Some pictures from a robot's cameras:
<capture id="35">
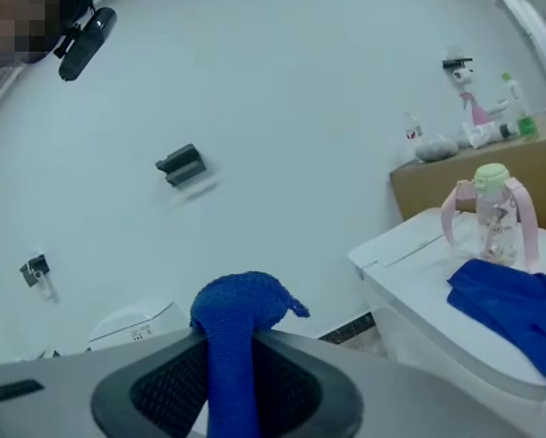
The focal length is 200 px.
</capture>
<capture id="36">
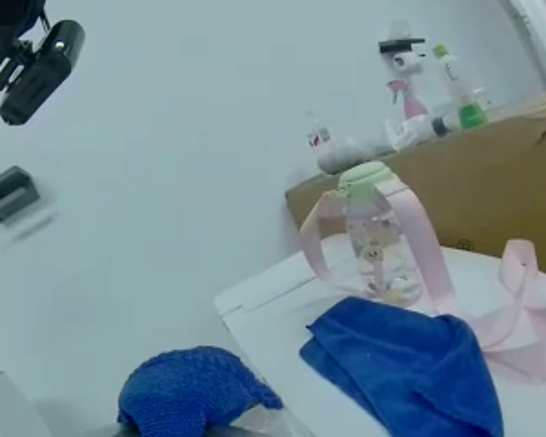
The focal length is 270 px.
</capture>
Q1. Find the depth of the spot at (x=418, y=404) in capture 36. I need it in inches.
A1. 8.2 inches.

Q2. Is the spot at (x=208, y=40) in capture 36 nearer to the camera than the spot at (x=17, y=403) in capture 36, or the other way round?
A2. The spot at (x=17, y=403) in capture 36.

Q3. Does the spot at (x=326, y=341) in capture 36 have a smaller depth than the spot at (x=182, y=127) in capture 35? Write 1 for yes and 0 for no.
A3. 1

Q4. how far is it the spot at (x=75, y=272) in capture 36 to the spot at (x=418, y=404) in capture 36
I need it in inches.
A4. 34.7 inches.

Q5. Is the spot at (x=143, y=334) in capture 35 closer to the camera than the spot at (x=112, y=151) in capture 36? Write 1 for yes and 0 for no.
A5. 1

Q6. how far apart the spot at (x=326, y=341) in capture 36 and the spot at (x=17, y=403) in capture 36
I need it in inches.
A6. 31.3 inches.

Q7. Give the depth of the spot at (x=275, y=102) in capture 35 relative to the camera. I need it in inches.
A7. 32.3 inches.

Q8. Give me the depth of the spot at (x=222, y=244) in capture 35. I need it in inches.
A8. 32.4 inches.

